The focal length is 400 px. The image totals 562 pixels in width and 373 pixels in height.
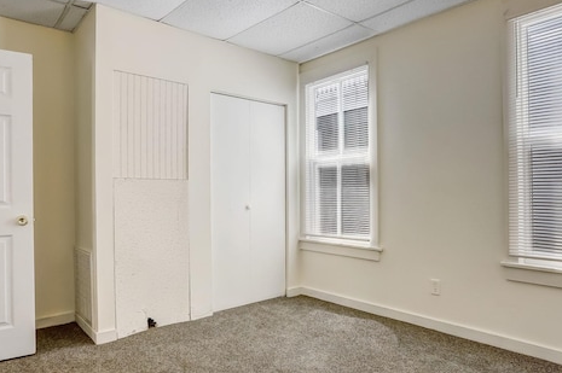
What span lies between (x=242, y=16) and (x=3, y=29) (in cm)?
193

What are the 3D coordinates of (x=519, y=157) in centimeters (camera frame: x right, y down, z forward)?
(165, -20, 264)

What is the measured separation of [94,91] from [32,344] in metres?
1.87

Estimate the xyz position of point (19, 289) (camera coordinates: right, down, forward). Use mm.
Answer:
(-1791, 711, 2935)

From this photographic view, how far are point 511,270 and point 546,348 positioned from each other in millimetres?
527

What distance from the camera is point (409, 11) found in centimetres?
312

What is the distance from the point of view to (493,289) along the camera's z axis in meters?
2.79

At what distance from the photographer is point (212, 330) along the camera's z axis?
3.32 metres

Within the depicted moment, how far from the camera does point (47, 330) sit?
137 inches

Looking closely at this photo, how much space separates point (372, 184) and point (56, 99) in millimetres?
2880

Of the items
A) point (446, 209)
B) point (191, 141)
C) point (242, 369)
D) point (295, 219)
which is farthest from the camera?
point (295, 219)

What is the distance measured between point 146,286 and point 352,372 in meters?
1.82

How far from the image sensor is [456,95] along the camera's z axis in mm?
3003

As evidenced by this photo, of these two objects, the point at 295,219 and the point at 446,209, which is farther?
the point at 295,219

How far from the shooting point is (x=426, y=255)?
322cm

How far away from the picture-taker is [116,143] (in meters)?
3.28

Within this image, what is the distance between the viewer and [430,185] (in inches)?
125

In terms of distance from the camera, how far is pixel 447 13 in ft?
10.1

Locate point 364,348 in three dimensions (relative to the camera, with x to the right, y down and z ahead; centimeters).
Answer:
(60, 117, 284)

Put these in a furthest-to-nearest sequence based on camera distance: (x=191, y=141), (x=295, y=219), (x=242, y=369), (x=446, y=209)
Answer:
(x=295, y=219) > (x=191, y=141) > (x=446, y=209) > (x=242, y=369)

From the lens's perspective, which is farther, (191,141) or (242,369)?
(191,141)

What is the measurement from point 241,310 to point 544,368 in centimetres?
249

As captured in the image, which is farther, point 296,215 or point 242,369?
point 296,215
